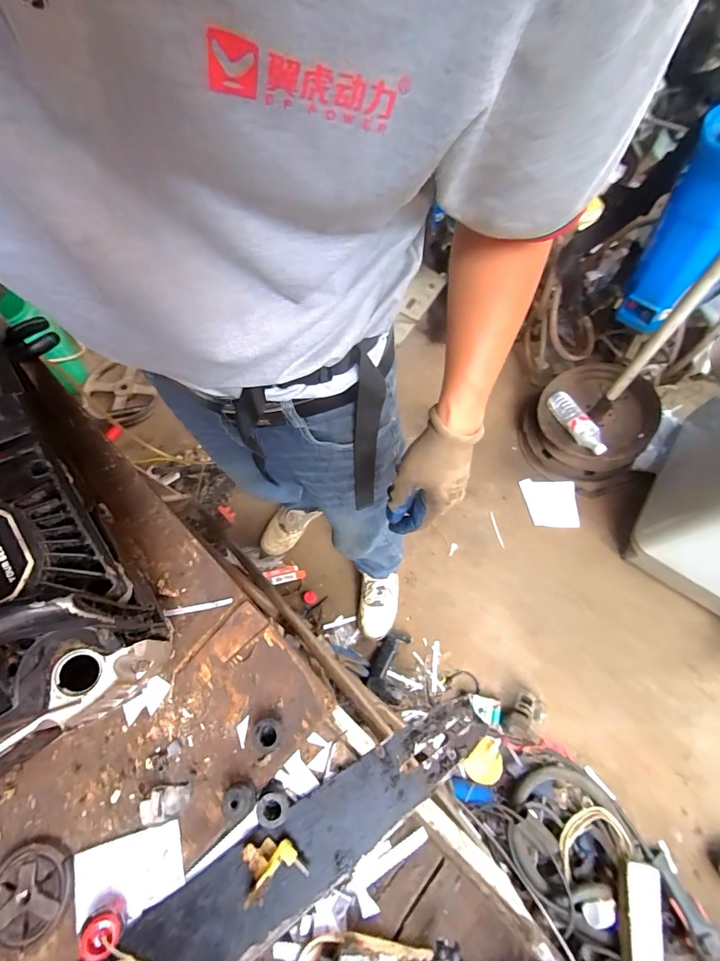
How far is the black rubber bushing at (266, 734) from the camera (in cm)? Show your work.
Edges: (266, 716), (266, 754)
Physical span ≈ 3.2 cm
Apparent span = 754 - 716 = 38 px
Focal length ≈ 420 px
Distance from the camera = focal length × physical span / apparent span = 420 × 3.2 / 38 = 35.4 cm
